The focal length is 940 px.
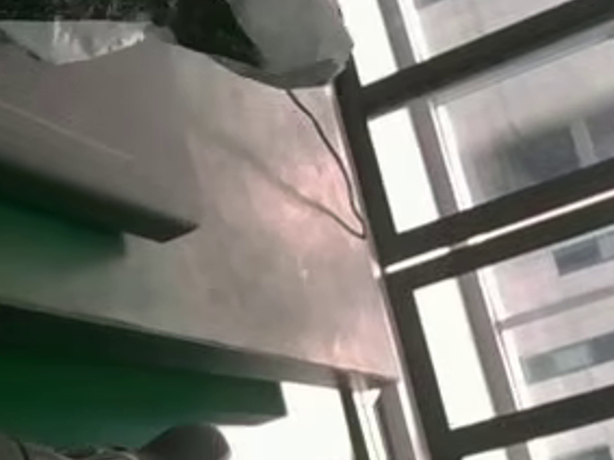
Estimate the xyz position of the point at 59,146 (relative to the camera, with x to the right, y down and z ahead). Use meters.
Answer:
(-0.094, -0.031, 0.359)

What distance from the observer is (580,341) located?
3.04 m

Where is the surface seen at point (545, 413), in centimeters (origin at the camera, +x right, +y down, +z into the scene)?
(79.0, 60.8, 304.7)

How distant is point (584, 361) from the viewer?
3.02 metres

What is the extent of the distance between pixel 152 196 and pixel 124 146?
0.086ft

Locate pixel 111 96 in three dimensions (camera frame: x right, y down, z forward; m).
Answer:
(-0.084, -0.057, 0.408)

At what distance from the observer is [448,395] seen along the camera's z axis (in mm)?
3218

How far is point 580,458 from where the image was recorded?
2963 mm

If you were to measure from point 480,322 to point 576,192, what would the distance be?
1.798 ft

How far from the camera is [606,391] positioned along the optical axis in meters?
2.97

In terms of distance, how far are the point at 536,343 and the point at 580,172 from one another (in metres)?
0.60

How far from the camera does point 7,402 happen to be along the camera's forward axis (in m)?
0.38

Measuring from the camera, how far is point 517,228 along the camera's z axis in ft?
10.53

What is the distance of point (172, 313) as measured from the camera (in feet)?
1.49

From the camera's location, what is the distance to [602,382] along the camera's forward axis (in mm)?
2980
